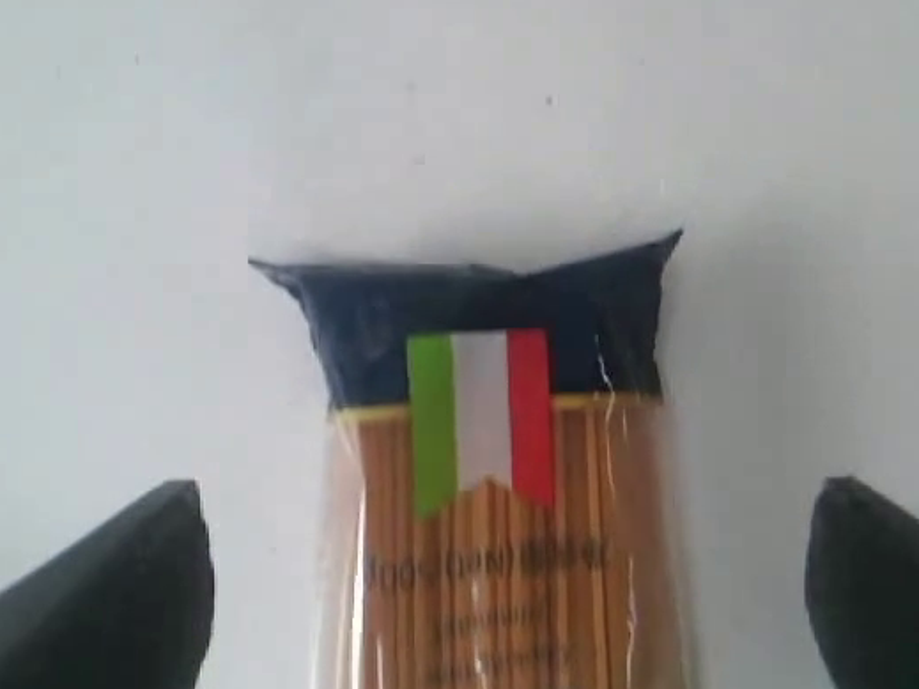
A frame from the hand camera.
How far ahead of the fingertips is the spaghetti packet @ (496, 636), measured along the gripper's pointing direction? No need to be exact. 4cm
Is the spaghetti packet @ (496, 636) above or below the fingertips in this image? below
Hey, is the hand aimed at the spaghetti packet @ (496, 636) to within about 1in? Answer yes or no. no
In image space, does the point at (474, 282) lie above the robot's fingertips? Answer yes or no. yes
